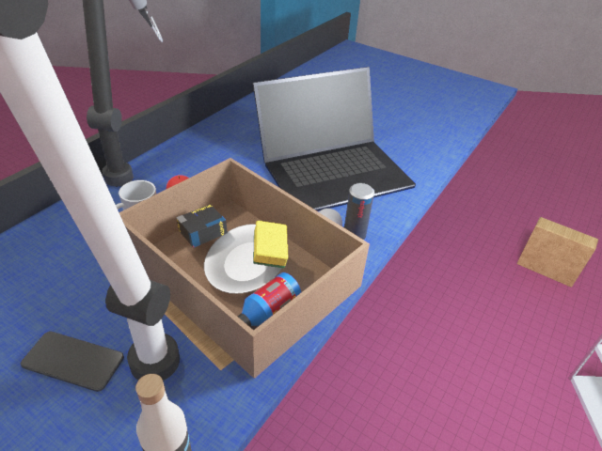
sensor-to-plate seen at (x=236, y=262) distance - 99.3 cm
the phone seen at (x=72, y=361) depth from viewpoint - 82.2 cm
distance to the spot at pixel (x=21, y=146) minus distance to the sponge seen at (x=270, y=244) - 158.8 cm
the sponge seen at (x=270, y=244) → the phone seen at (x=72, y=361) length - 39.7 cm
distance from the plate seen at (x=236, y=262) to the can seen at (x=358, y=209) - 28.0 cm
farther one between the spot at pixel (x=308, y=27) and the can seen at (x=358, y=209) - the spot at pixel (x=308, y=27)
